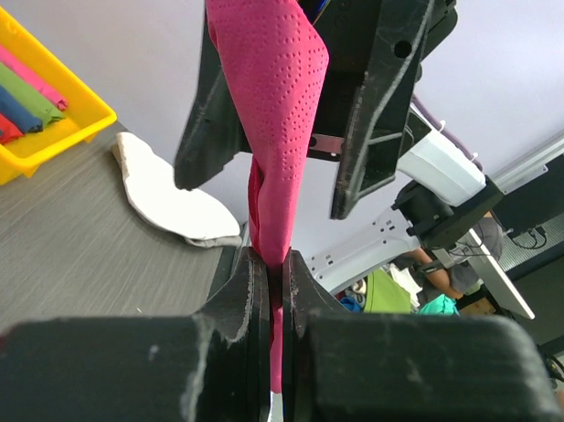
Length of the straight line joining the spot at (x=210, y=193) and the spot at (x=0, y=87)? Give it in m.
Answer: I get 0.440 m.
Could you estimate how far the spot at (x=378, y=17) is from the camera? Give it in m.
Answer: Maybe 0.166 m.
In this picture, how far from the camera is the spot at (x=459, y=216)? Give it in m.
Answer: Roughly 0.473 m from the viewpoint.
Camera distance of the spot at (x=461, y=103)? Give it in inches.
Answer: Approximately 28.7 in.
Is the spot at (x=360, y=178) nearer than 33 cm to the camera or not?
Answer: Yes.
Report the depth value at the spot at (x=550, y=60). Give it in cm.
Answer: The spot at (x=550, y=60) sits about 68.1 cm away.
